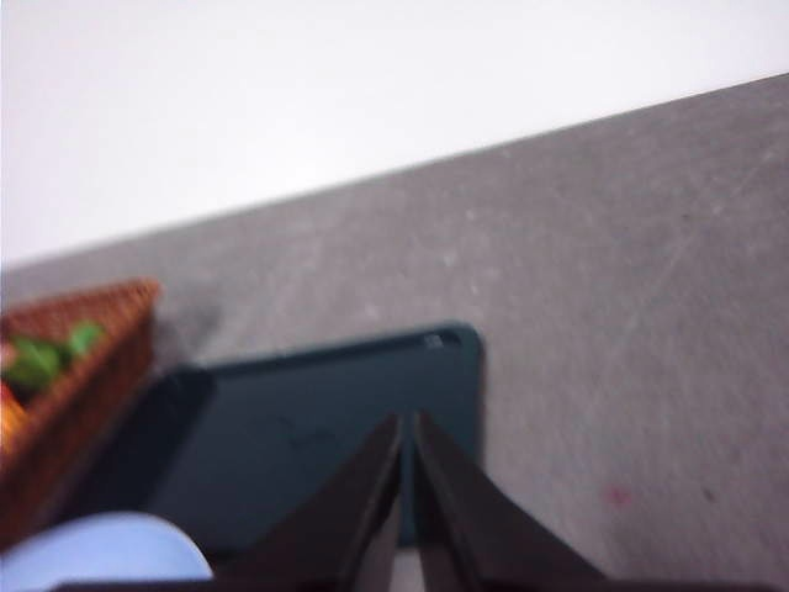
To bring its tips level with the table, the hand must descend 13.9 centimetres.
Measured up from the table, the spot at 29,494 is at 2.0 centimetres.
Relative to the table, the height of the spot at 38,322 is 4.9 centimetres.
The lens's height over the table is 22.4 centimetres.
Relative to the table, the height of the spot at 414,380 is 0.0 centimetres.
